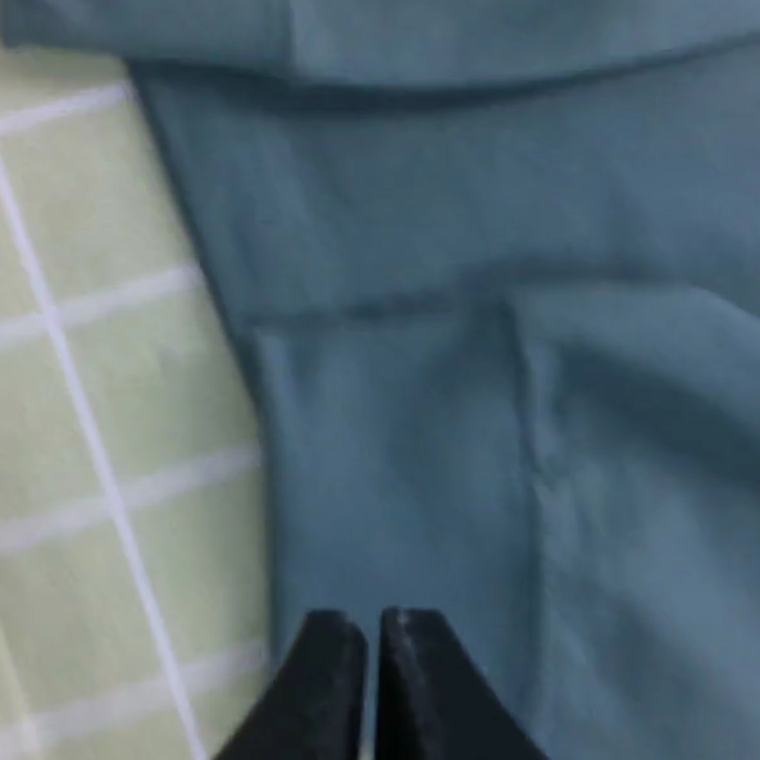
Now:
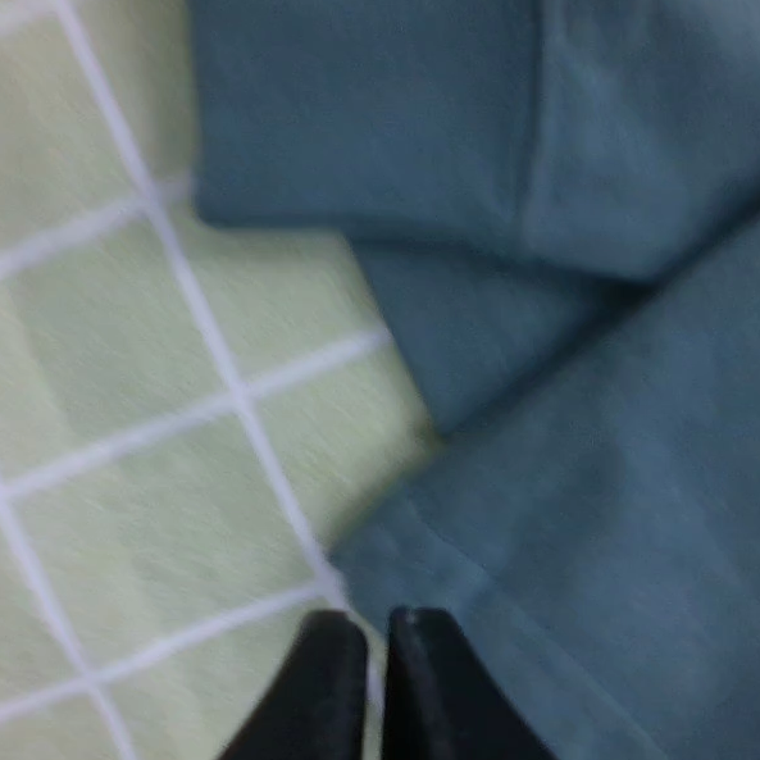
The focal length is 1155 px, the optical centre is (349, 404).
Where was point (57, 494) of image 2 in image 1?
out of view
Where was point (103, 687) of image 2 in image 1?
out of view
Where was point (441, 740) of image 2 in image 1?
on the gripper
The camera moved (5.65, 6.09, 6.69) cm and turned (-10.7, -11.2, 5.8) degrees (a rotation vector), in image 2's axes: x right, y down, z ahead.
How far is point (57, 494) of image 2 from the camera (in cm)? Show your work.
Same point in image 1: out of view, so can't triangulate
Estimated depth ≈ 19.9 cm
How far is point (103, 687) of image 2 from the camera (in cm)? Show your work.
Same point in image 1: out of view, so can't triangulate
Estimated depth ≈ 20.4 cm
